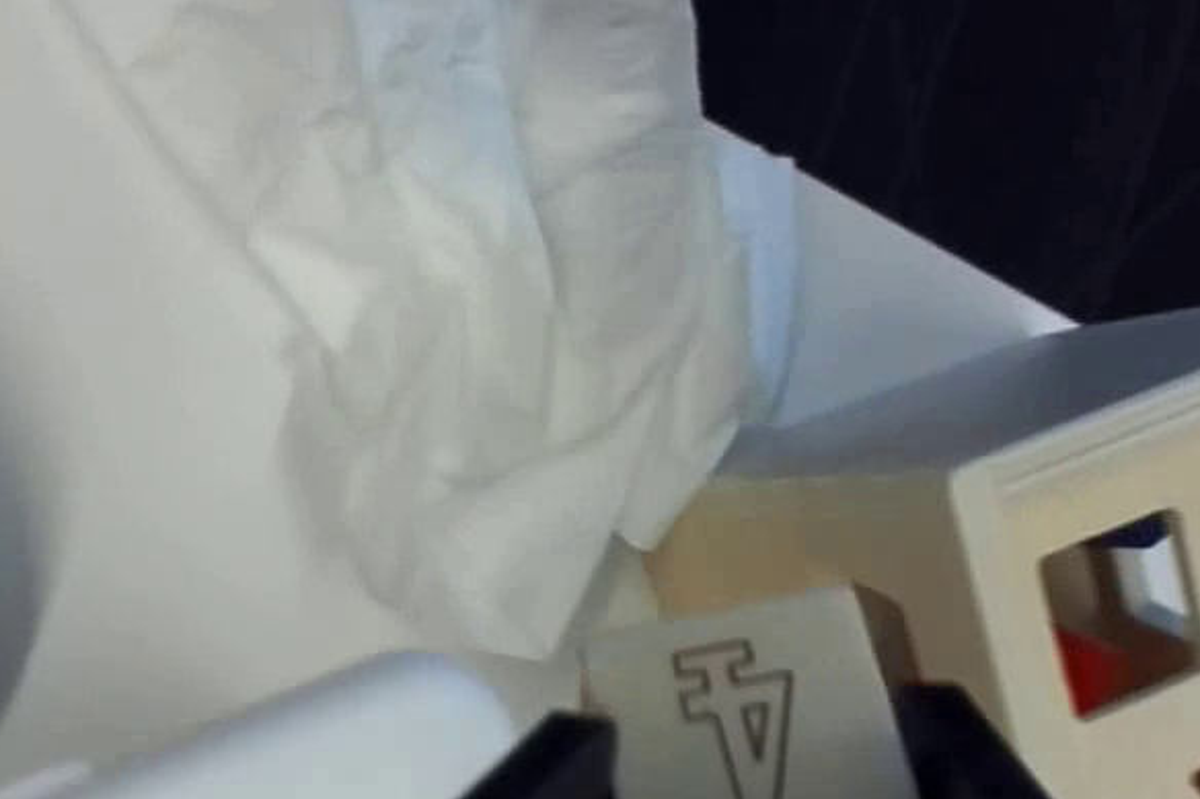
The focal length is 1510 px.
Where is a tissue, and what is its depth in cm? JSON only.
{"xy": [403, 56], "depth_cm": 36.2}
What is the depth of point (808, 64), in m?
1.367
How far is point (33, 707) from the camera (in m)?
0.373
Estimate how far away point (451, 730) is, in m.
0.272
